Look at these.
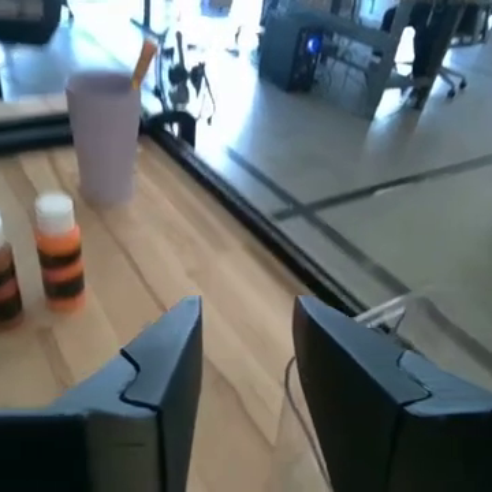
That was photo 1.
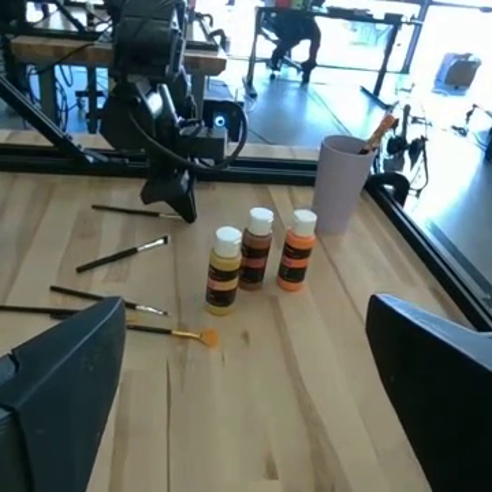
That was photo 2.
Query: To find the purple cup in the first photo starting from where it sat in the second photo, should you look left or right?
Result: Left.
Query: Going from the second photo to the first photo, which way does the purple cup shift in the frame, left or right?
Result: Left.
